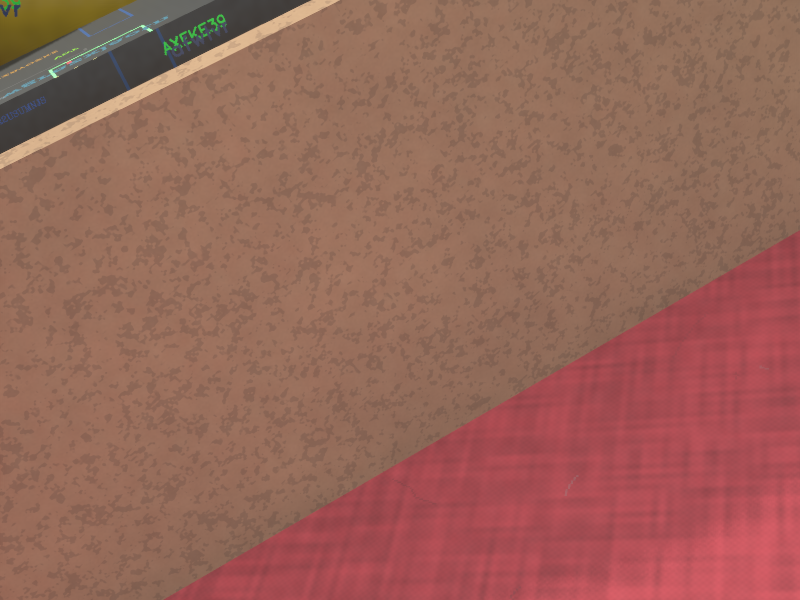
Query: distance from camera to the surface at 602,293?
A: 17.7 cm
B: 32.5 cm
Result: B
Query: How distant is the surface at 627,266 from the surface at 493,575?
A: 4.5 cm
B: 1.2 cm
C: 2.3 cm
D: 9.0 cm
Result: D
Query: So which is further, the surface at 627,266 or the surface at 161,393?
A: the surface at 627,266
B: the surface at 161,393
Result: A
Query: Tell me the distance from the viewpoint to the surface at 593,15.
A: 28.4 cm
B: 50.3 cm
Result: A
